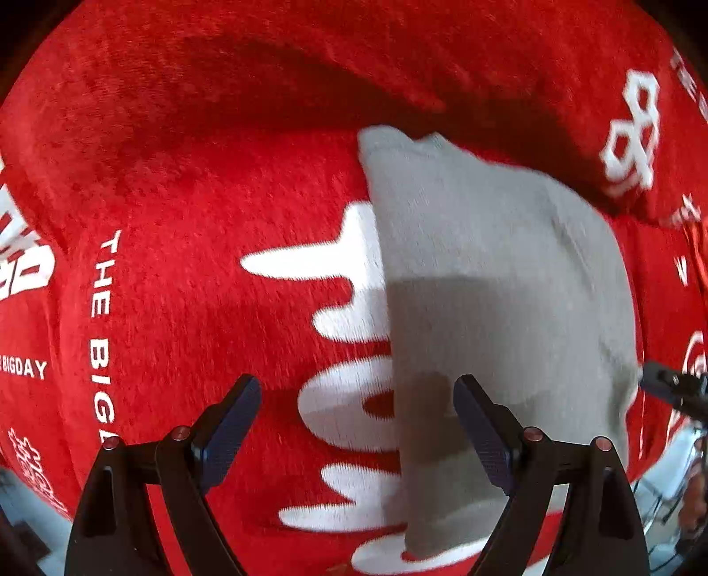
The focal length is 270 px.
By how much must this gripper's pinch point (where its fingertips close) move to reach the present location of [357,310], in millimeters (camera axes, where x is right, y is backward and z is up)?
(3, -31, 26)

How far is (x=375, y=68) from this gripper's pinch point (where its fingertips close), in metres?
0.18

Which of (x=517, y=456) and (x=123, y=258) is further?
(x=123, y=258)

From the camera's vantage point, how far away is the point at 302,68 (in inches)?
4.79

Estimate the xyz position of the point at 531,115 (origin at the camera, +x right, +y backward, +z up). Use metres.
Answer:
(0.146, -0.149, 0.148)

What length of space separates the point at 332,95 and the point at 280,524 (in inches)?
11.88

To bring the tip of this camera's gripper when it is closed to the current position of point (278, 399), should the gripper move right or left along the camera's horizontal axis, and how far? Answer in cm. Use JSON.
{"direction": "left", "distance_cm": 4.5}

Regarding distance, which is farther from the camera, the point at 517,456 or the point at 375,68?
the point at 375,68

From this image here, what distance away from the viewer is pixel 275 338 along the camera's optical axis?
15.6cm

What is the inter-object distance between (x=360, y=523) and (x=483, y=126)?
318 mm

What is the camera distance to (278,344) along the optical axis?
6.13 inches

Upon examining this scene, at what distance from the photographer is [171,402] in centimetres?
14.5

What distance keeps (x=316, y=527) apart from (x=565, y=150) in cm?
38.3

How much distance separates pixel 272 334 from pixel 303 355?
0.02 meters

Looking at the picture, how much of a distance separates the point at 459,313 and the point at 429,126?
0.15 metres

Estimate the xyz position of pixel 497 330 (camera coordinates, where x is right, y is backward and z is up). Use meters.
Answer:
(0.088, -0.148, -0.021)

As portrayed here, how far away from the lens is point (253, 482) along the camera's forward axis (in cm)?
14.0

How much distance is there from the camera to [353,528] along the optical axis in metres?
0.14

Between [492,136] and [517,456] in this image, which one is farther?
[492,136]

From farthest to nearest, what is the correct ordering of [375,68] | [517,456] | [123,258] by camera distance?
[123,258] > [375,68] > [517,456]

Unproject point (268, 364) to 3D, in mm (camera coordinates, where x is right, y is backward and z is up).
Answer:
(-51, -154, -41)

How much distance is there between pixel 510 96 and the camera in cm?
13.7

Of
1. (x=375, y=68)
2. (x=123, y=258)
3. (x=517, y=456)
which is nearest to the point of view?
(x=517, y=456)

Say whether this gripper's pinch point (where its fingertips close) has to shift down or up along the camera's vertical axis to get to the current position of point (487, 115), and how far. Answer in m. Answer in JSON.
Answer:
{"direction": "up", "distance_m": 0.178}

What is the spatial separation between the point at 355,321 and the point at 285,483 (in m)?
0.12

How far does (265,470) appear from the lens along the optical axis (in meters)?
0.14

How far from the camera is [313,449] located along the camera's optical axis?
14.7 centimetres
